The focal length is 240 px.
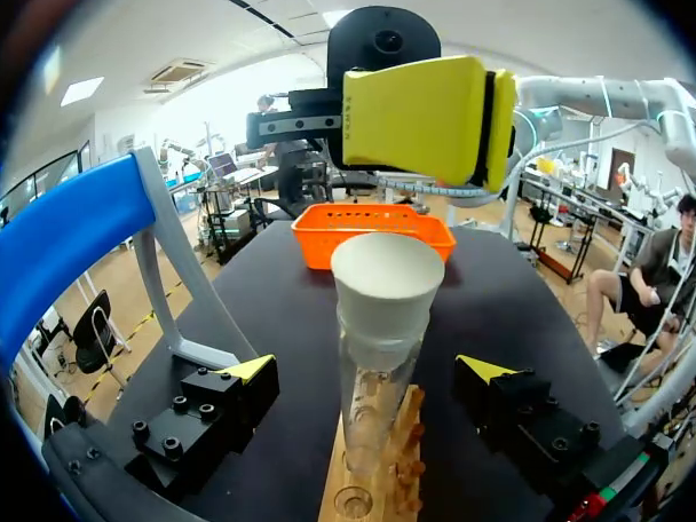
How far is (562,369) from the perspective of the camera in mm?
213

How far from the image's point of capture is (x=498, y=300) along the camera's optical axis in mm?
359

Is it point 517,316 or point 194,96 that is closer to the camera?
point 517,316

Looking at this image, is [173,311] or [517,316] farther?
[173,311]

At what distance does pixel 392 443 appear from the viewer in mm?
169

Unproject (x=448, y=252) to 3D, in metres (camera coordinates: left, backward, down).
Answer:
(-0.176, -0.404, -0.016)

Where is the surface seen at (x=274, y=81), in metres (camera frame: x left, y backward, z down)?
(1.676, -4.066, -3.909)

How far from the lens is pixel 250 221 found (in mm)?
2502

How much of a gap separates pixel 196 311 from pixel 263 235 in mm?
314

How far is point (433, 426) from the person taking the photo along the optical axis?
19.5cm

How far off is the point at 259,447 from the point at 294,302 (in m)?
0.235

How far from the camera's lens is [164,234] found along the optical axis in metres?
0.163

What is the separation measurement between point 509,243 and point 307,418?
628 mm

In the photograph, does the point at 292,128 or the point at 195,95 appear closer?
the point at 292,128

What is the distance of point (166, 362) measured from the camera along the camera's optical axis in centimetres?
26.1

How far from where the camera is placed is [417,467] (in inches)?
4.78

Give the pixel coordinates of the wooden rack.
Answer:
(388,488)

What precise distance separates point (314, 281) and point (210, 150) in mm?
3016
